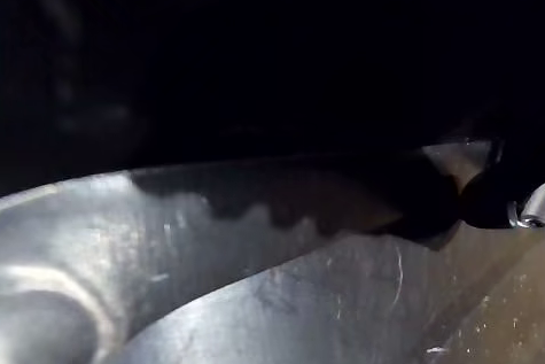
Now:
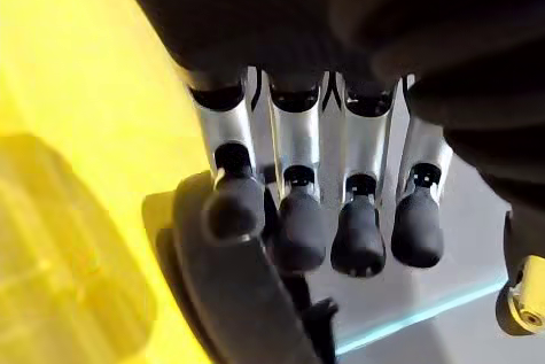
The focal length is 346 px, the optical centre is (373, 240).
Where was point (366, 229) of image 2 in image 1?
moved
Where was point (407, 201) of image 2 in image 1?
moved
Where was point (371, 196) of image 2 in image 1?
moved
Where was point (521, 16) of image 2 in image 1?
on the gripper
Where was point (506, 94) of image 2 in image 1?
on the gripper
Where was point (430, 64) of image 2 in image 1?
on the gripper
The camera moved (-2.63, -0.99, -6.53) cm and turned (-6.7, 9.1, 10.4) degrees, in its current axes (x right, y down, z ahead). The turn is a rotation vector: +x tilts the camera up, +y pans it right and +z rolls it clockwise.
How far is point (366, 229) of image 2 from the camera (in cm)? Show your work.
In image 1: it moved, so can't triangulate
Depth ≈ 13.2 cm
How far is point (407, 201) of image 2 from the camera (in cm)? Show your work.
In image 1: it moved, so can't triangulate
Depth ≈ 13.8 cm
